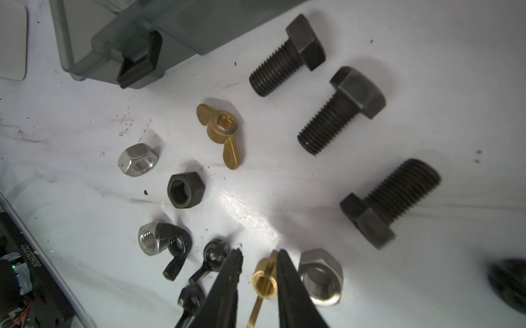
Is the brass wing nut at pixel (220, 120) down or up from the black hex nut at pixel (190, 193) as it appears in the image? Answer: Up.
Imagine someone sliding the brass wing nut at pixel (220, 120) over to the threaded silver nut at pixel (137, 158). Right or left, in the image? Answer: Left.
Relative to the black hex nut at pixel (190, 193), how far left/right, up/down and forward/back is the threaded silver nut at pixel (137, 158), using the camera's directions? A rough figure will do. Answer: 4 centimeters to the left; 2 centimeters up; 1 centimeter forward.
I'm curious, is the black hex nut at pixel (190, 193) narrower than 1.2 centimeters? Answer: No.
